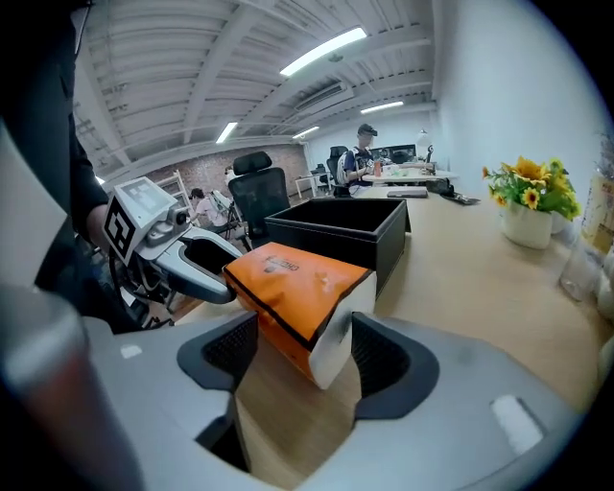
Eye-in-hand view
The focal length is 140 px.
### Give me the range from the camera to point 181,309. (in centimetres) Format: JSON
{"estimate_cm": 127.4}

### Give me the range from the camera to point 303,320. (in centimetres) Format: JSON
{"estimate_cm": 7.2}

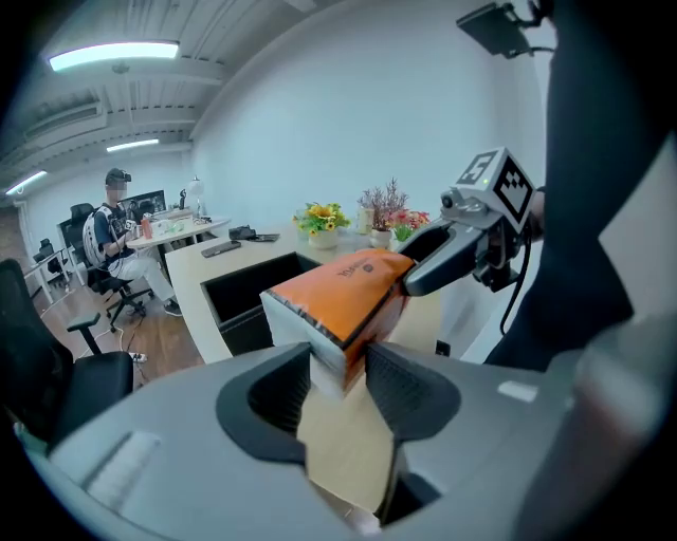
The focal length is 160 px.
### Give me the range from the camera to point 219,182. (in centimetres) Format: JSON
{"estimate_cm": 220.9}

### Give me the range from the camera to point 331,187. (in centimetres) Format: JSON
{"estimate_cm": 122.1}

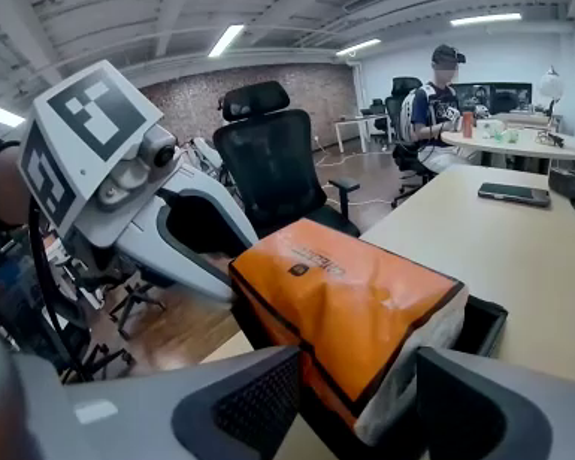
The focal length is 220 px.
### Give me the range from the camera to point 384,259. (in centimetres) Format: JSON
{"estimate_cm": 10.4}

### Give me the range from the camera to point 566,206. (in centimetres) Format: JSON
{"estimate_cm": 22.9}

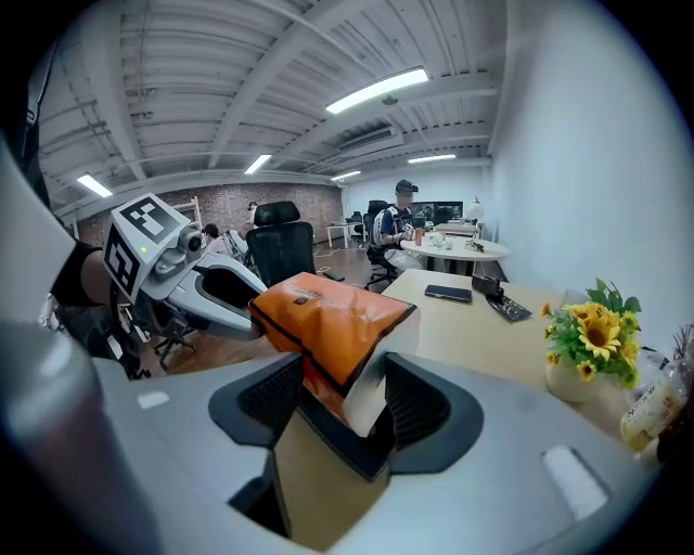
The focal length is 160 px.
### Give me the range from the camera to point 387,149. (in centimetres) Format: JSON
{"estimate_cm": 356.6}

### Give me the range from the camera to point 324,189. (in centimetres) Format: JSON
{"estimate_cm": 569.6}

